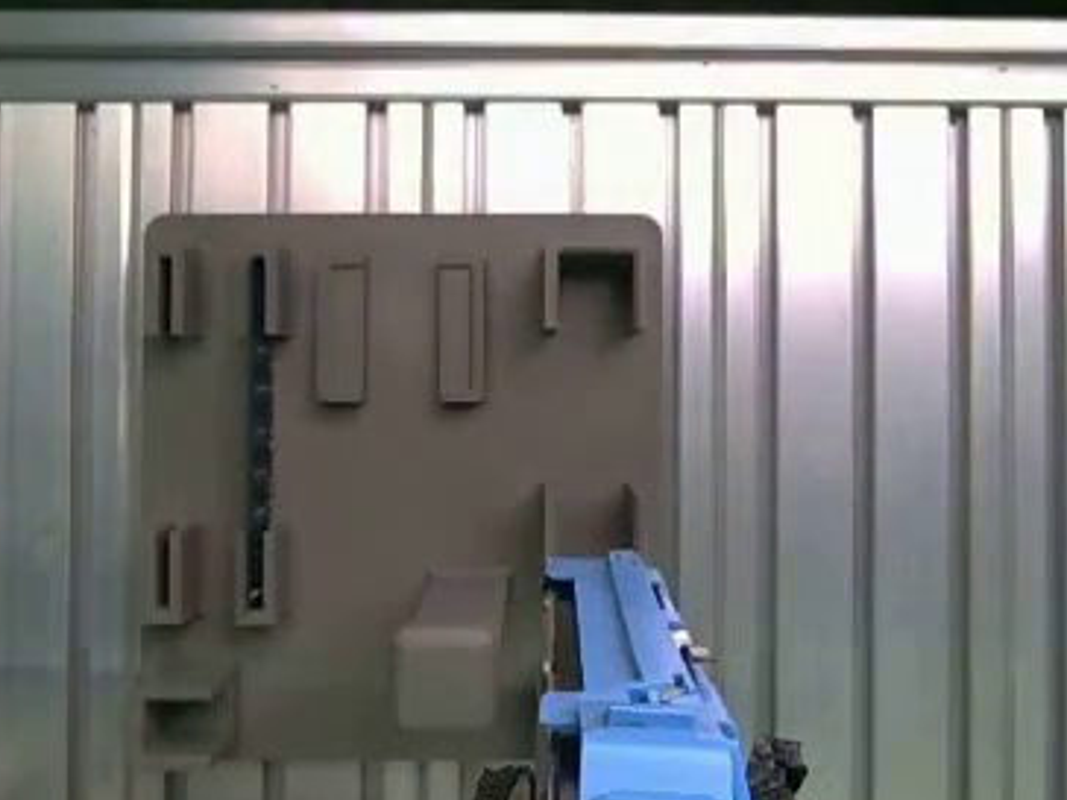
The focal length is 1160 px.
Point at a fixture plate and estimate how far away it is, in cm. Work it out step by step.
Position in the image: (405, 464)
Endpoints: (142, 490), (675, 490)
Span in pixels = 675 - 142 = 533 px
Real span ≈ 21.3 cm
Distance = focal length × real span / span in pixels = 1160 × 21.3 / 533 = 46.4 cm
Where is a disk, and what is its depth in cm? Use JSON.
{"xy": [637, 745], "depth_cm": 13.4}
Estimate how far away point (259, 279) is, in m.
0.440
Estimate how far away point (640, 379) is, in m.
0.462
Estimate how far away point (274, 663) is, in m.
0.458
